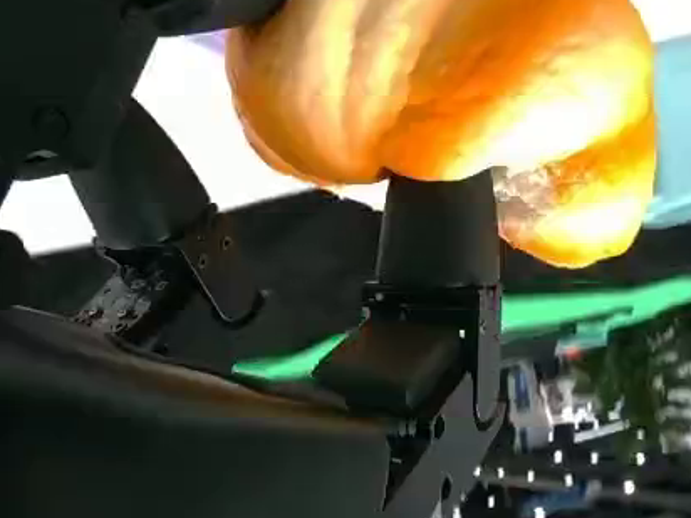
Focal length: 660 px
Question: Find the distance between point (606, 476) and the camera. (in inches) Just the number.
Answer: 186.6

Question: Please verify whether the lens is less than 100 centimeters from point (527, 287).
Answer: Yes.

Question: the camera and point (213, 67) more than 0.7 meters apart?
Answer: No.

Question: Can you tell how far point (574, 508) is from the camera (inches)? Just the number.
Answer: 185.2

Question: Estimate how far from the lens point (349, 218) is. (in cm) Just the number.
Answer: 79.3

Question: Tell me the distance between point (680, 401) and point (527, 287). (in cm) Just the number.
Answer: 389.3

